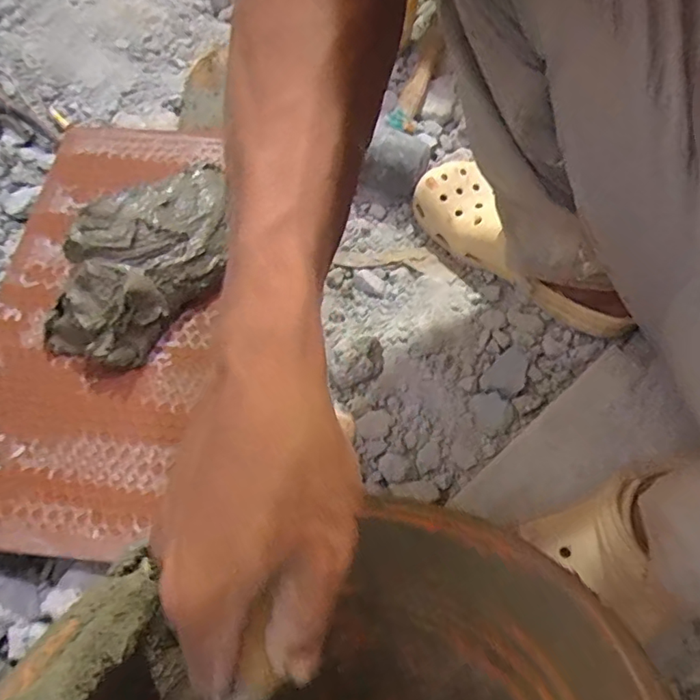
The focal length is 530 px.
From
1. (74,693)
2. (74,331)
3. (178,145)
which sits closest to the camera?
(74,693)

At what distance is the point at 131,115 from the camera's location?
60.8cm

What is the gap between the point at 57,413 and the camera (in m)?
0.413

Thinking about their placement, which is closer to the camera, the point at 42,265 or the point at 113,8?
the point at 42,265

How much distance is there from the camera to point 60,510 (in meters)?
0.379

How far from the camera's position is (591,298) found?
48.3cm

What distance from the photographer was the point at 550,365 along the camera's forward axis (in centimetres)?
50.7

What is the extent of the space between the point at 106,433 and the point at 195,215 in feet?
0.604

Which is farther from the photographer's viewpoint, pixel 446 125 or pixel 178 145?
pixel 446 125

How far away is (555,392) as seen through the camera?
49.3 cm

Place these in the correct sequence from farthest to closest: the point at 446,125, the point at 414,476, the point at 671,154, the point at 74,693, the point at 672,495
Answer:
the point at 446,125
the point at 414,476
the point at 672,495
the point at 671,154
the point at 74,693

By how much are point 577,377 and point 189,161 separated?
0.425 meters

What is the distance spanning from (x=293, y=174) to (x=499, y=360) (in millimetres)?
351

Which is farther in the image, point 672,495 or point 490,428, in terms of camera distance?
point 490,428

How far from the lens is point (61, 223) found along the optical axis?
1.601 feet

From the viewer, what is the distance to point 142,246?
15.98 inches

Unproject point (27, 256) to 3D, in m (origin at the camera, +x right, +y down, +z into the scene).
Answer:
(-0.287, -0.083, 0.474)

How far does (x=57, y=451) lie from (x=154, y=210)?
0.646 ft

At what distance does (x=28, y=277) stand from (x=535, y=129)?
0.428 m

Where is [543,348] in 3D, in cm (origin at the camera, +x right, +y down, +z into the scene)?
(18.7, -0.1, 51.3)

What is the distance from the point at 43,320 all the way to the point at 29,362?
3.6 centimetres

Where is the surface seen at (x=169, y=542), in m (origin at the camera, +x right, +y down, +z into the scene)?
(-0.067, 0.071, 0.196)

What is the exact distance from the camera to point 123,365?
420 mm
